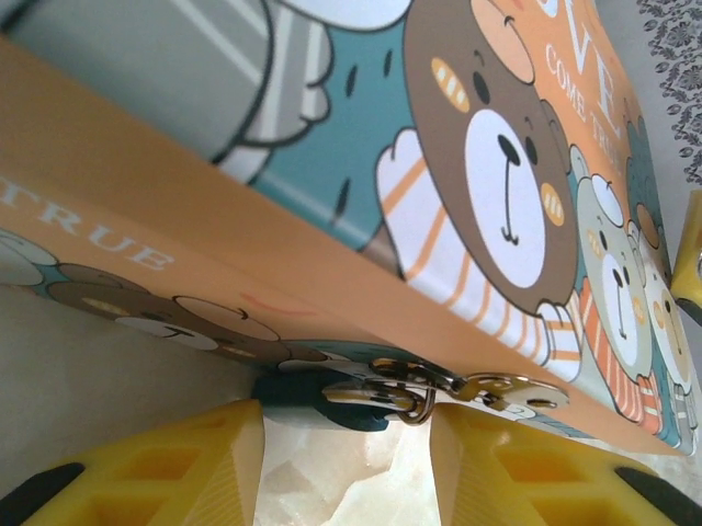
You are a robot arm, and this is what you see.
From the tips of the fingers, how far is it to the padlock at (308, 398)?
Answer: The fingertips are 0.4 in from the padlock at (308, 398).
